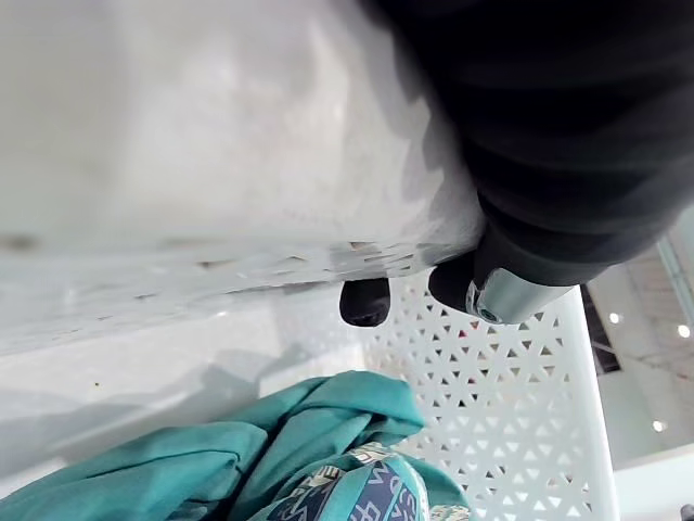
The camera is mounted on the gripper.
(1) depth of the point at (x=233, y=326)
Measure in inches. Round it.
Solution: 7 inches.
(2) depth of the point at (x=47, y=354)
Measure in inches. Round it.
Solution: 5 inches.
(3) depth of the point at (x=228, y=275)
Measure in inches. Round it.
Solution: 3 inches.
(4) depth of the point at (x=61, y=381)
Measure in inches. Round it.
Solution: 5 inches.
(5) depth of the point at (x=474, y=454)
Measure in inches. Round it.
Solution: 7 inches.
